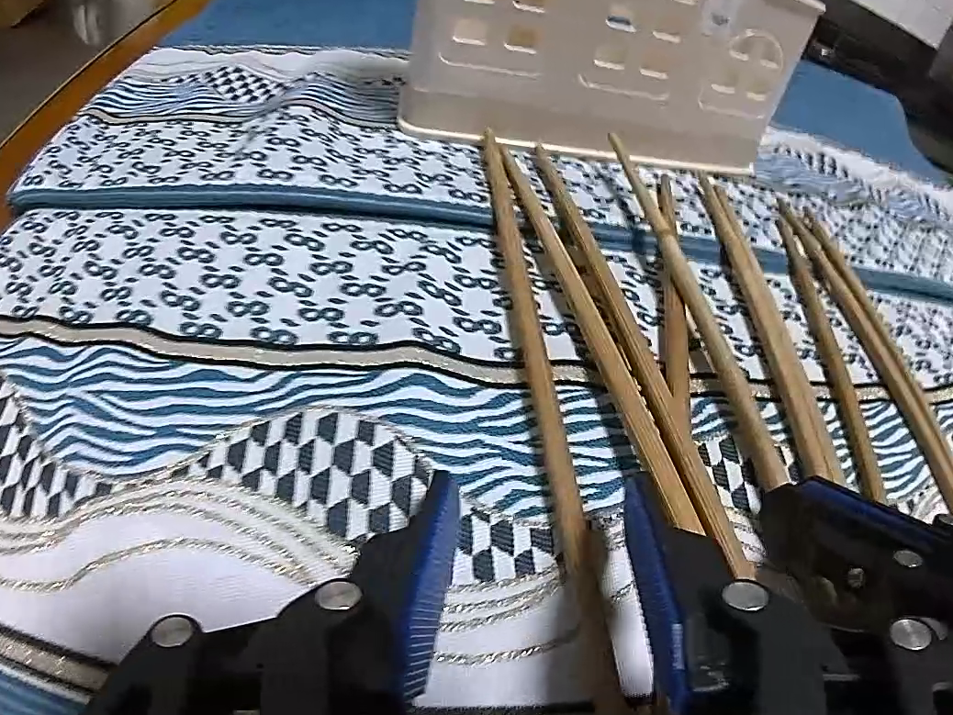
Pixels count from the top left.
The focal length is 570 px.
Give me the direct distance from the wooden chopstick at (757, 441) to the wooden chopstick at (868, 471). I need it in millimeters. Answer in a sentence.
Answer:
It comes to 47 millimeters.
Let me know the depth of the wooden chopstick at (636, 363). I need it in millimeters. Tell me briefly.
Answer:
Estimated at 171 millimeters.
